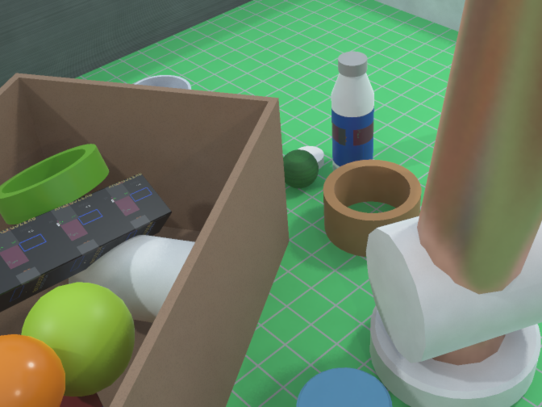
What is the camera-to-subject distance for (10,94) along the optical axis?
0.710 metres

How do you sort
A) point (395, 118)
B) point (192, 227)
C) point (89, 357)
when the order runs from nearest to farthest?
1. point (89, 357)
2. point (192, 227)
3. point (395, 118)

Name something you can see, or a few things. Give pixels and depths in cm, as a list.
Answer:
- bottle (352, 111): 78.0 cm
- ball (300, 169): 80.3 cm
- box (43, 252): 57.1 cm

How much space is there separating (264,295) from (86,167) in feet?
0.659

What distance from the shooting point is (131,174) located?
75.9 centimetres

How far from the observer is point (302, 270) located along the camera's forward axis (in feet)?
2.406

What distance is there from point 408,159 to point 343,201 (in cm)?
11.6

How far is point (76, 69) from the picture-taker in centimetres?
105.7

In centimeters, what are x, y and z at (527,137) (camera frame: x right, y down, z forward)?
(14.3, -3.7, 41.2)

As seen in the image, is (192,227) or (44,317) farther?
(192,227)

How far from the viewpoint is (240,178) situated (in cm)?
58.1

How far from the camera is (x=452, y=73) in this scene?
43.3 centimetres

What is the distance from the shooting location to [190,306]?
0.507 metres

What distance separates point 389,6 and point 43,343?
867mm

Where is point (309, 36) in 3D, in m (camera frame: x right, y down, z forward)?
(0.057, -0.246, 1.108)

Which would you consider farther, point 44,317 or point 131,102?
point 131,102

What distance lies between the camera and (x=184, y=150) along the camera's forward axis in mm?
719

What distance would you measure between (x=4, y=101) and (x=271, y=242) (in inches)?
10.96
